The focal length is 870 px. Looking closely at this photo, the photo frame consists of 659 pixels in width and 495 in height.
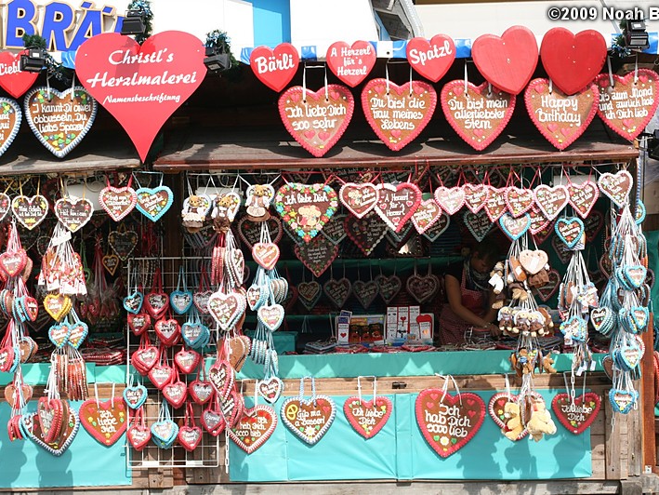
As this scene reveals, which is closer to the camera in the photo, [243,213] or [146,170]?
[146,170]

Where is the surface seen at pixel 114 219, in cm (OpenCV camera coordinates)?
(-145, -19, 587)

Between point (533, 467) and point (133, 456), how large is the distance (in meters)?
2.95

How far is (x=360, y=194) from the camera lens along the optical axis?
5919 mm

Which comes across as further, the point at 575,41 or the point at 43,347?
the point at 43,347

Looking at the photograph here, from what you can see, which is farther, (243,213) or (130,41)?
(243,213)

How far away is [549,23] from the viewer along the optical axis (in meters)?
12.1

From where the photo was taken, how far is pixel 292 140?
6245 mm

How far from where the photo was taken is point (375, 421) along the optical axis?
635 cm

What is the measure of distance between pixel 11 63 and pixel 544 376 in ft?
14.3

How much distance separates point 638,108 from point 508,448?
2.56m

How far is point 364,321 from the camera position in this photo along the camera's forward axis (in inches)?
290

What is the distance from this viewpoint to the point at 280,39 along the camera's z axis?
9.87 m

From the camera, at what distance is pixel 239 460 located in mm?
6407

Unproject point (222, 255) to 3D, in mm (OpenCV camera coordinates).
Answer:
(-732, 54, 5938)

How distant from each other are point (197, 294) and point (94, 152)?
48.8 inches

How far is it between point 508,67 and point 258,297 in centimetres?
230

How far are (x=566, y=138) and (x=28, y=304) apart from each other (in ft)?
12.7

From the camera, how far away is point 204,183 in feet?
20.6

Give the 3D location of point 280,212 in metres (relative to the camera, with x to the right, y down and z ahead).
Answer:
(-0.34, -0.24, 5.94)

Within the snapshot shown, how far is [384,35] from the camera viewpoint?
12.3m
